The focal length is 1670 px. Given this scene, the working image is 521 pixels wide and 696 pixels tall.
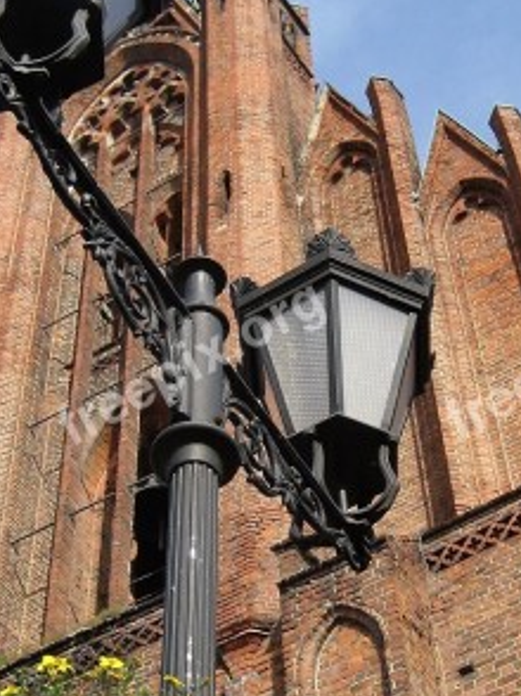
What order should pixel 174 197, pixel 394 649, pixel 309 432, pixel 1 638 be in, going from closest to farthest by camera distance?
1. pixel 309 432
2. pixel 394 649
3. pixel 1 638
4. pixel 174 197

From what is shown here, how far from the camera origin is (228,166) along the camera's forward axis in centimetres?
1770

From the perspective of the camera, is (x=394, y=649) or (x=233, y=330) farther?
(x=233, y=330)

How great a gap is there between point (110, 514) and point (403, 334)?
388 inches

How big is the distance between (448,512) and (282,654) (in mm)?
2115

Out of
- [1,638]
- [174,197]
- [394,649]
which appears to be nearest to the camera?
[394,649]

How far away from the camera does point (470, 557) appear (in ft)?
35.8

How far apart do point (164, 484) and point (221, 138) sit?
1310 cm

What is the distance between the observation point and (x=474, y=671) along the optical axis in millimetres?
10241

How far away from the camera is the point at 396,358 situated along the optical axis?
598cm

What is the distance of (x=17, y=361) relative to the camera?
1739cm

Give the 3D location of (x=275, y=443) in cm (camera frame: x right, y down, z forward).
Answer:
(5, 33, 575)

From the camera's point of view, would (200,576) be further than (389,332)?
No

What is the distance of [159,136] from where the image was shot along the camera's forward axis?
2066cm

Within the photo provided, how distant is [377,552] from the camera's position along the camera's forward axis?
10811 millimetres

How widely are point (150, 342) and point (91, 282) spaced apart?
1334cm

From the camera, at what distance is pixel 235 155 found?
17786mm

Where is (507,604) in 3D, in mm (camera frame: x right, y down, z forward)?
(1553, 1612, 10420)

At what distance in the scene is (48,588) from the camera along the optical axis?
14.6m

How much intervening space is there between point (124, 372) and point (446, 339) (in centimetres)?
419

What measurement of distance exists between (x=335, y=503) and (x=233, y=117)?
42.9ft

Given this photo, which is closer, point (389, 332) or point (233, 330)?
point (389, 332)

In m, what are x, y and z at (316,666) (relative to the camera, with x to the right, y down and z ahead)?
(0.35, 2.02, 10.49)
